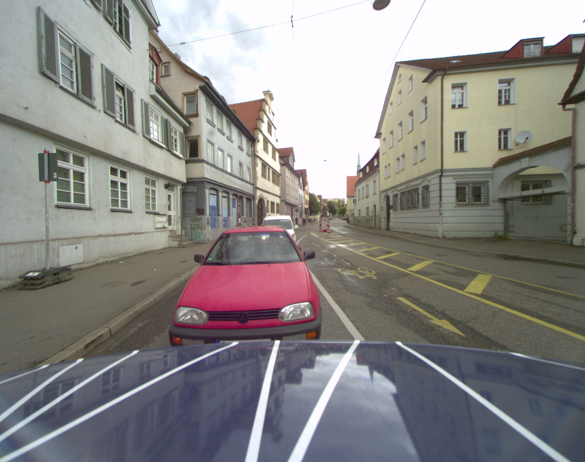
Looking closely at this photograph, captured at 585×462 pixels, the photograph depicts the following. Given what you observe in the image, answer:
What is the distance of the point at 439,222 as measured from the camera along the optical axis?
1634 centimetres

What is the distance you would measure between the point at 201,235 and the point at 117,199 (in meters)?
5.99

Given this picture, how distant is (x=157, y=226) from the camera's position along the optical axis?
1050 cm

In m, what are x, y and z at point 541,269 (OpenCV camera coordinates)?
(7.87, 1.19, 8.10)

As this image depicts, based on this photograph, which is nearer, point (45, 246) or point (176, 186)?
point (45, 246)

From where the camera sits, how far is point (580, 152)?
36.5 ft

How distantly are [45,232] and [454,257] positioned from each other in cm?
1351

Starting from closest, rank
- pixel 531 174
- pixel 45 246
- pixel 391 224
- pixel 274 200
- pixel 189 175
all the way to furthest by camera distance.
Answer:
pixel 45 246 < pixel 189 175 < pixel 531 174 < pixel 391 224 < pixel 274 200

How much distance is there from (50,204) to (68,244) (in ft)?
3.81

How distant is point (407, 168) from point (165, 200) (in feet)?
62.4

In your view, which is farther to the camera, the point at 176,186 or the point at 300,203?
the point at 300,203

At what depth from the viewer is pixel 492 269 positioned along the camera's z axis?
7827mm

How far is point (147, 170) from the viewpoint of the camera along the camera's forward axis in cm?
945

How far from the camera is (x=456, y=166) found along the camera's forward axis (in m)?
15.8

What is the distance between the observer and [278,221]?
39.0ft

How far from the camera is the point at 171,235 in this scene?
12233 millimetres

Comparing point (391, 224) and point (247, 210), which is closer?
point (247, 210)

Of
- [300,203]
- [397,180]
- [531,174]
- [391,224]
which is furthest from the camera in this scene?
[300,203]

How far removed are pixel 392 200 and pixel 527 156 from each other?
11.3 meters

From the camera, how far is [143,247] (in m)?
9.41

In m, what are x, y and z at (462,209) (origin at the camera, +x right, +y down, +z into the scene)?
(10.98, -1.45, 16.13)

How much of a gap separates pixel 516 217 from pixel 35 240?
903 inches

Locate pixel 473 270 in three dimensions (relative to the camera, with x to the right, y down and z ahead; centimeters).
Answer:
(548, 120, 762)
